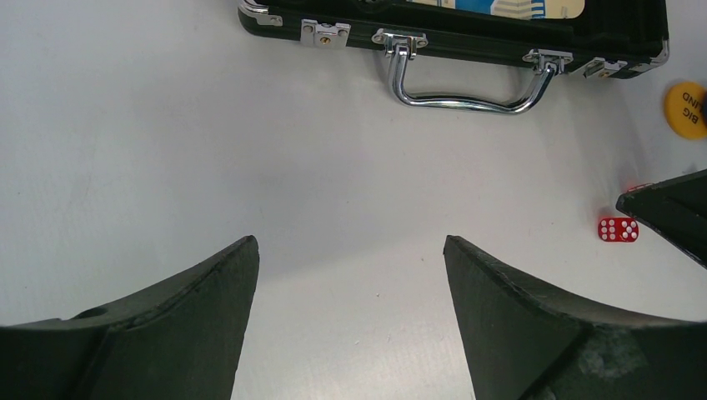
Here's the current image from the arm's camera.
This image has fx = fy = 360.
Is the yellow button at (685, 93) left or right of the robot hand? right
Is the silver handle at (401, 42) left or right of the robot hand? right
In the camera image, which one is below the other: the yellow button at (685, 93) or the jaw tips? the jaw tips
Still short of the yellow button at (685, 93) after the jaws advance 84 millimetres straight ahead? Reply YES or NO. YES
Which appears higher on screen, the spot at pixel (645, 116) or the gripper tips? the spot at pixel (645, 116)
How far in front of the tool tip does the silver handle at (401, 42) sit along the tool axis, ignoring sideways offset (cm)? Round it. around 13 centimetres
